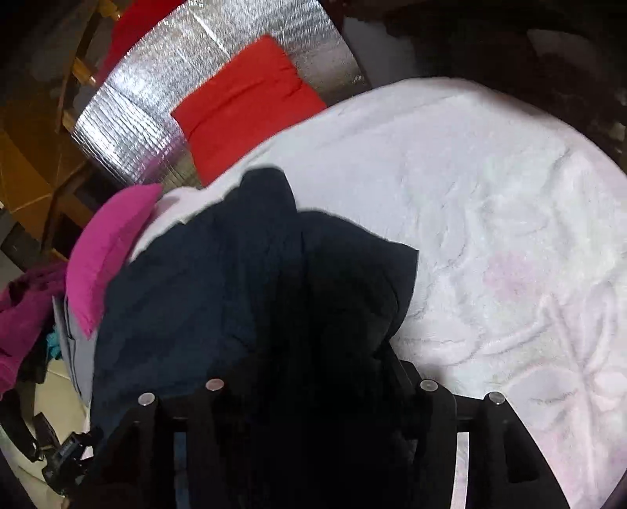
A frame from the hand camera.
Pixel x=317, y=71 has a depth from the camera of 57.5 centimetres.
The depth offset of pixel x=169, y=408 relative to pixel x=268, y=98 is -44.0 centimetres.
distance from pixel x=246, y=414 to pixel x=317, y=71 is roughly 87.3 centimetres
